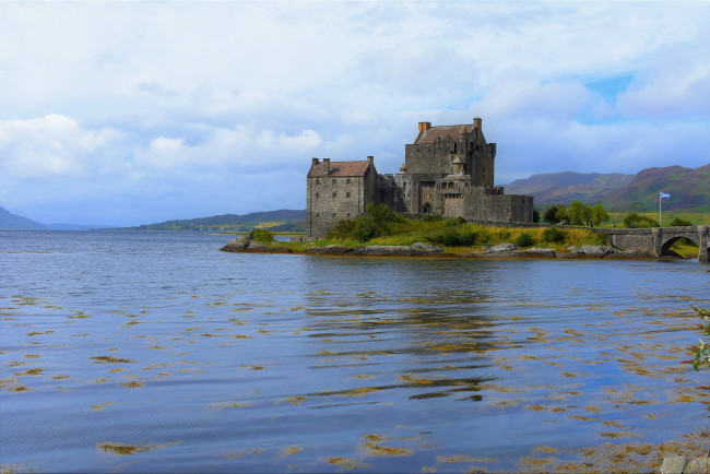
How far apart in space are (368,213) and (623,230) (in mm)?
28603

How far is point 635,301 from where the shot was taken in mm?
26875

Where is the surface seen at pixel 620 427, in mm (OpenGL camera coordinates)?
(3763, -2697, -9117)

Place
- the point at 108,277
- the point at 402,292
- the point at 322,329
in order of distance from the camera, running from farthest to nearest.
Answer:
the point at 108,277, the point at 402,292, the point at 322,329

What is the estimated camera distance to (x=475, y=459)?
311 inches

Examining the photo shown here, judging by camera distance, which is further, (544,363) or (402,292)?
(402,292)

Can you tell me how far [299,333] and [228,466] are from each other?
31.9 ft

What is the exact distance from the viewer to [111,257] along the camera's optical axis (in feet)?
225

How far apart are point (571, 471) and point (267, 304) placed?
733 inches

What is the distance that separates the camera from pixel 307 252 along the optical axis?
7625cm

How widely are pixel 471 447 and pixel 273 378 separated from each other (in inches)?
183

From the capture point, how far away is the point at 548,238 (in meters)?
70.2

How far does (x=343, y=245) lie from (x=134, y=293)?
47067 millimetres

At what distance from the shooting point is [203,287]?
32531 mm

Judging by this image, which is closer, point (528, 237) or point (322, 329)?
point (322, 329)

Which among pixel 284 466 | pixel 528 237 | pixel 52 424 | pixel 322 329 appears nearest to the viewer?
pixel 284 466

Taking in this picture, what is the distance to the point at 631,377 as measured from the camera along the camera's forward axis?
12156 millimetres

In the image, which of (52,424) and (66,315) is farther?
(66,315)

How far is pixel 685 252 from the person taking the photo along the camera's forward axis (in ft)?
248

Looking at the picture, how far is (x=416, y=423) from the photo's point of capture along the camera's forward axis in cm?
920

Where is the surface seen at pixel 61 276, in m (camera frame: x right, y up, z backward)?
(-17.82, -2.42, -39.16)

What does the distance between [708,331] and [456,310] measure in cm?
1496

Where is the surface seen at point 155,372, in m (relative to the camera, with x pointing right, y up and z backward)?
(-3.79, -2.59, -12.25)
